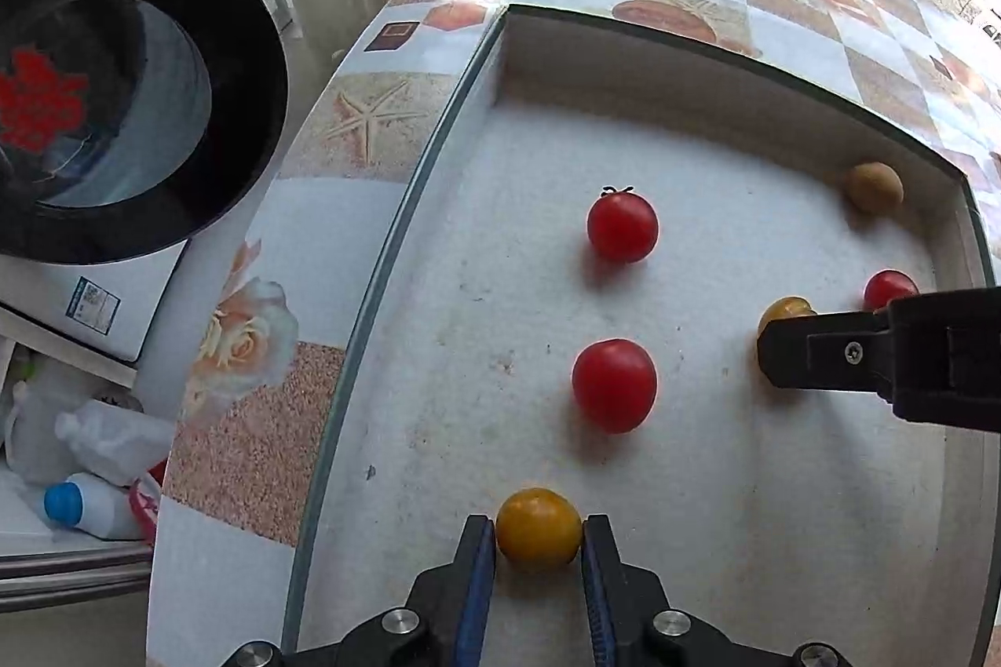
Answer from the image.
To pick up the red tomato at pixel 614,374, how wide is it across in cm?
2.2 cm
Quick check: width of the yellow tomato at pixel 535,523 in cm?
2.0 cm
How far are the white tray at pixel 789,519 and the yellow tomato at pixel 535,523 from each other in cm?
8.0 cm
If I'm looking through this camera, how far away is the white tray in cm?
13.1 cm
Estimate how far from the lens the brown round fruit at pixel 871,186 is. (Unit: cm)
14.3 cm
Not the pixel distance, the real one: how far is the red tomato at pixel 614,374 from the brown round fruit at pixel 871,186 in cm?
13.9 cm
